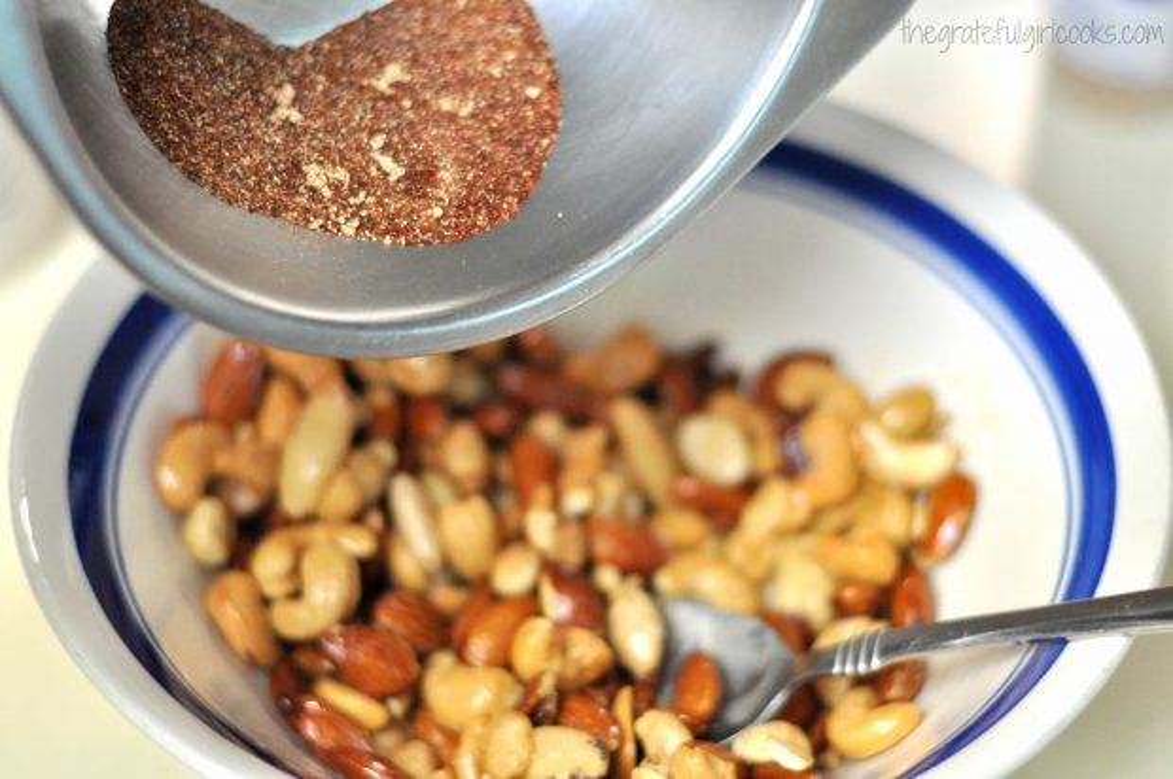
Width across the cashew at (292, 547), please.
Something like 1.3 centimeters.

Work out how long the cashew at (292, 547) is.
Around 2.5 centimeters long.

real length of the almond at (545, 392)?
It measures roughly 2.3 centimeters.

